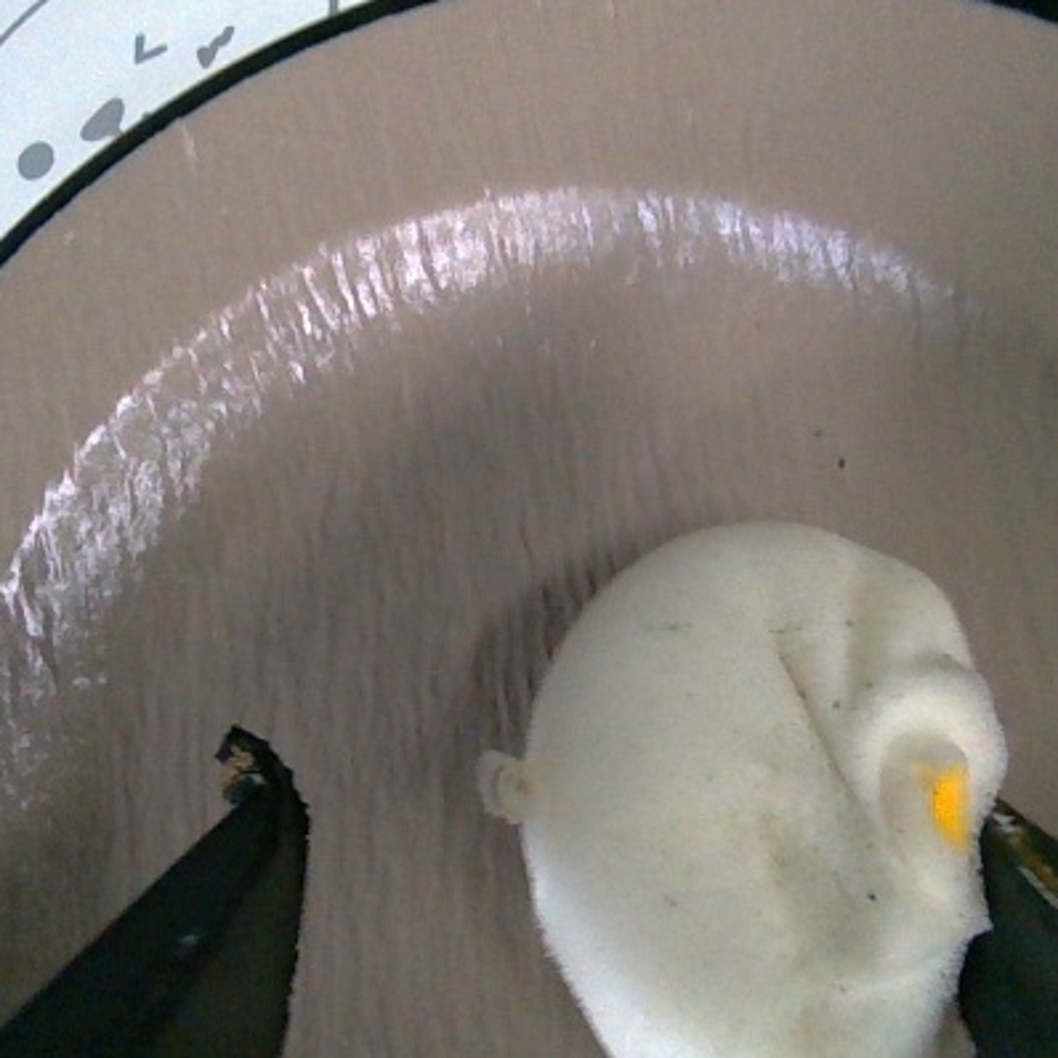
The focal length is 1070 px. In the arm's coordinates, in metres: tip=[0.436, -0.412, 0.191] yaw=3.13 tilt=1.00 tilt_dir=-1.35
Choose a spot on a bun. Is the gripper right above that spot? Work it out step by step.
Bun: at (761, 838)
Spot straight below the gripper: (599, 807)
Offset right in the image ≈ 0.015 m
Offset up in the image ≈ -0.005 m
Image right, in the arm's axes = (cos(yaw), sin(yaw)) = (cos(3.13), sin(3.13)) = (-1.000, 0.012)
Image up, in the arm's axes = (-sin(yaw), cos(yaw)) = (-0.012, -1.000)
Move = offset right · image right + offset up · image up = 0.015 · (-1.000, 0.012) + (-0.005) · (-0.012, -1.000) = (-0.015, 0.005) m
Target = tip + move = (0.436, -0.412) + (-0.015, 0.005) = (0.421, -0.407) m
Distance to move = √((-0.015)² + 0.005²) = 0.016 m
Lined up (within 0.02 m)? 0.016 < 0.02, so yes
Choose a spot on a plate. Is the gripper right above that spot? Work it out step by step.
Plate: at (458, 360)
Spot straight below the gripper: (599, 807)
Offset right in the image ≈ -0.023 m
Offset up in the image ≈ 0.069 m
Image right, in the arm's axes = (cos(yaw), sin(yaw)) = (cos(3.13), sin(3.13)) = (-1.000, 0.012)
Image up, in the arm's axes = (-sin(yaw), cos(yaw)) = (-0.012, -1.000)
Move = offset right · image right + offset up · image up = -0.023 · (-1.000, 0.012) + 0.069 · (-0.012, -1.000) = (0.022, -0.069) m
Target = tip + move = (0.436, -0.412) + (0.022, -0.069) = (0.458, -0.481) m
Distance to move = √(0.022² + (-0.069)²) = 0.072 m
Lined up (within 0.02 m)? 0.072 ≥ 0.02, so no
